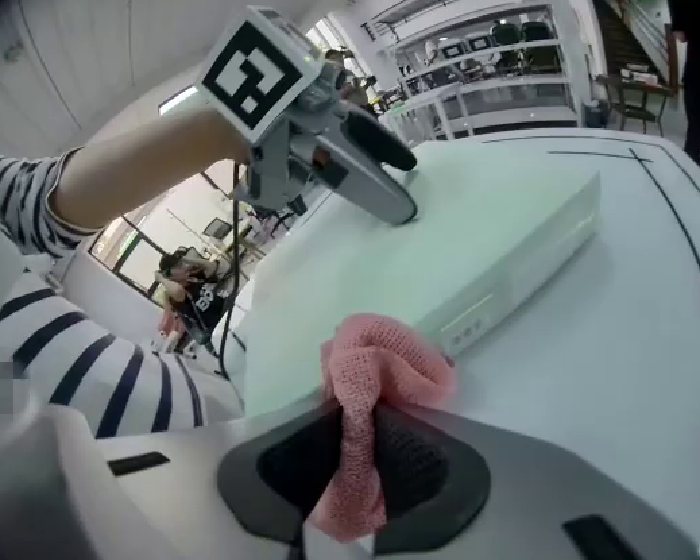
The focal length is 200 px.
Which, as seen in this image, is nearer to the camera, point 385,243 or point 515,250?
point 515,250

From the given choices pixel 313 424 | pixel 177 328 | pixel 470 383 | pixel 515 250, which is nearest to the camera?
pixel 313 424

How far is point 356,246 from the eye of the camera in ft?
0.598

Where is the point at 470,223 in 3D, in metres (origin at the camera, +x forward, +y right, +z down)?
(0.121, 0.078, -0.039)

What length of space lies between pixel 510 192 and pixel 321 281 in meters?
0.165

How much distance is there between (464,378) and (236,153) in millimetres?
245

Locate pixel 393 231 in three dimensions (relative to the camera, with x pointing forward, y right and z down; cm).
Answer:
(16.4, 3.5, -4.0)

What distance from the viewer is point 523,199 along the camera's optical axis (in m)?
0.108

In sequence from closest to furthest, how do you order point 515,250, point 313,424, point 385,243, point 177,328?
point 313,424
point 515,250
point 385,243
point 177,328

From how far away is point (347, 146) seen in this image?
5.12 inches

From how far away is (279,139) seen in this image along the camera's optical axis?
0.397 feet

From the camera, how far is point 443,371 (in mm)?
108

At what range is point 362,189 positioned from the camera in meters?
0.139

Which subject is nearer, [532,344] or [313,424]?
[313,424]

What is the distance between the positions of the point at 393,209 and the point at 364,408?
0.424 ft

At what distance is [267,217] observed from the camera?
143.38 inches

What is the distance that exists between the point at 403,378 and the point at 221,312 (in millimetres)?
1949

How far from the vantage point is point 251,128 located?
11.4cm

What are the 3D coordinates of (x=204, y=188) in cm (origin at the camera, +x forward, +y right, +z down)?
(336.8, -278.8, -180.7)

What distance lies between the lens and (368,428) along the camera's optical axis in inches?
3.49

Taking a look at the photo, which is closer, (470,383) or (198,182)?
(470,383)

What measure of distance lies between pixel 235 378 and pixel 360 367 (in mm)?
250

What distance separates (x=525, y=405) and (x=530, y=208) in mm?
123
